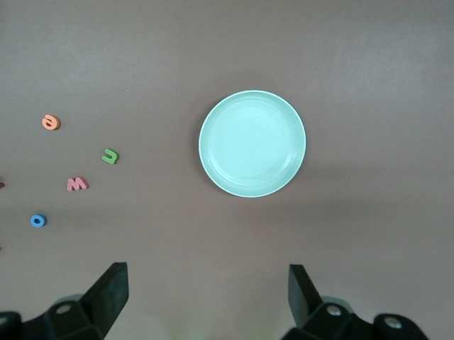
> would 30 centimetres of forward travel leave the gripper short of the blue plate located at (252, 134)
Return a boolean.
true
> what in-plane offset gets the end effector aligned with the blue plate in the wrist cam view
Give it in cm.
6.0 centimetres right, then 8.6 centimetres up
